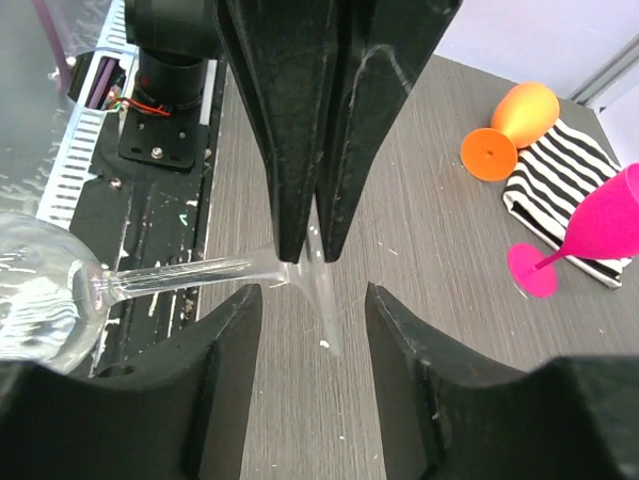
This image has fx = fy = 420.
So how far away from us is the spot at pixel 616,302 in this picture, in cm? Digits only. 55.8
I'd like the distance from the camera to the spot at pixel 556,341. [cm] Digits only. 48.5
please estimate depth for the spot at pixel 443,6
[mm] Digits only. 71
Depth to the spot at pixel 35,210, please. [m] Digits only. 0.345
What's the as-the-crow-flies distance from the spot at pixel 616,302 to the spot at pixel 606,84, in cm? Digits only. 49.0
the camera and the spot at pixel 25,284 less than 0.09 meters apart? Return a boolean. False
